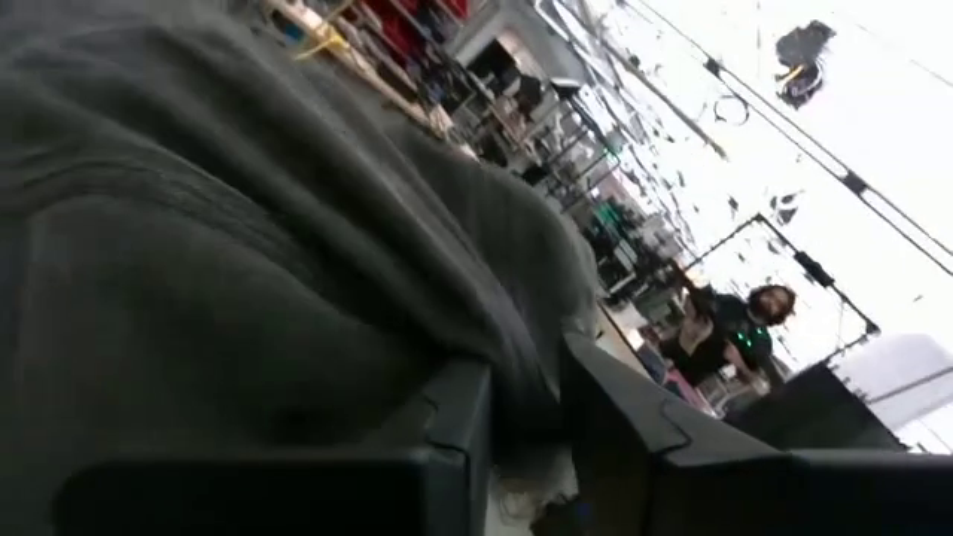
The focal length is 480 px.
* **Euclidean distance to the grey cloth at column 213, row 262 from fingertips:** 7 cm.
